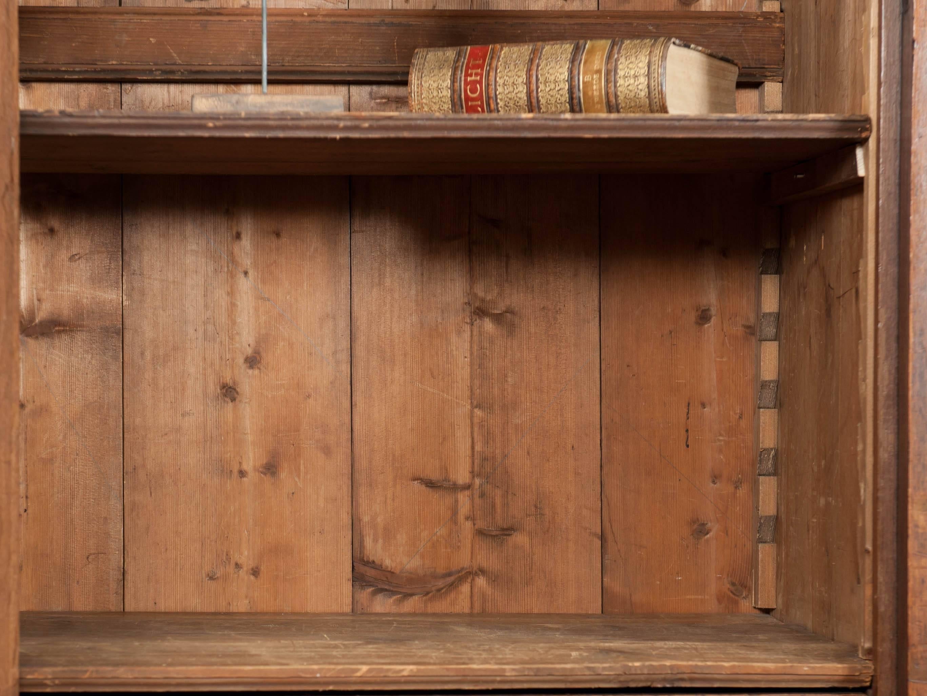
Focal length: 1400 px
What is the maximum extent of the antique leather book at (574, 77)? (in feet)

Approx. 1.2 feet.

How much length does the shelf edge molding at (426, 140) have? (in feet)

Approx. 3.2 feet.

